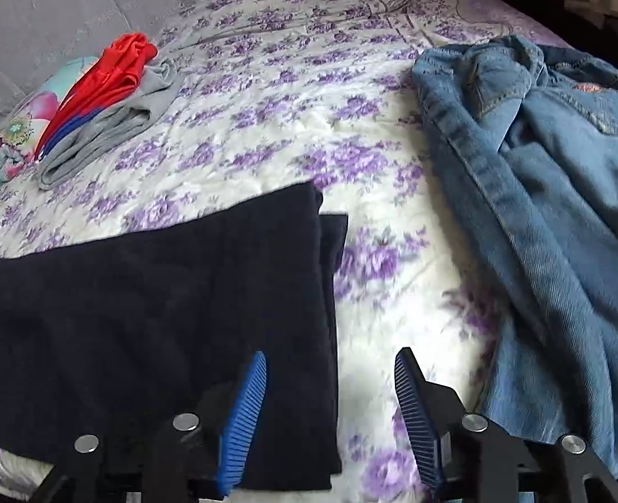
The z-distance from the camera to the point at [575, 81] is 25 cm.
The point at [379, 277] is at a depth of 17 cm.
The estimated depth of the point at [319, 106] from the camera is 32 cm.
With the point at [182, 392] set to zero depth, the point at [423, 76] sits at 12 cm.
Comparing the point at [150, 386] with the point at [244, 232], the nearer to the camera is the point at [150, 386].
Taking depth into account, the point at [423, 76] and the point at [150, 386] are 30 cm apart.
